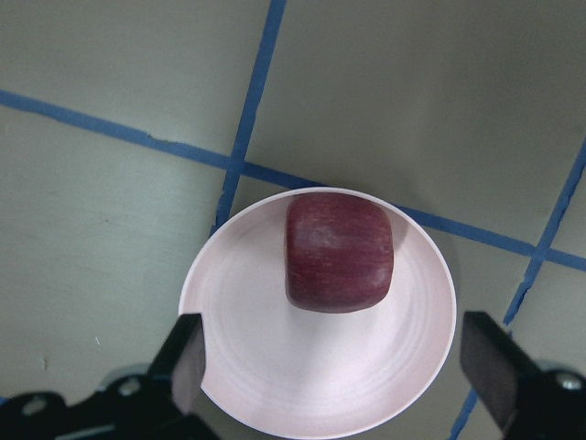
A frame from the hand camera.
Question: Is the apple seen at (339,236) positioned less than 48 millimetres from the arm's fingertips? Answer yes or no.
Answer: no

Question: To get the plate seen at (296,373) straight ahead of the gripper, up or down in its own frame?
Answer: down

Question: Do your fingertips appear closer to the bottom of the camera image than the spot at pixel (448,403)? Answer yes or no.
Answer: no

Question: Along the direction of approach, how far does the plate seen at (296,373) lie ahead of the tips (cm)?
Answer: 15.9 centimetres

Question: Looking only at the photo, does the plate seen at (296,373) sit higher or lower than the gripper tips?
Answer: lower

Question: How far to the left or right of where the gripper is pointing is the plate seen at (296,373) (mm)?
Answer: left by 18 millimetres

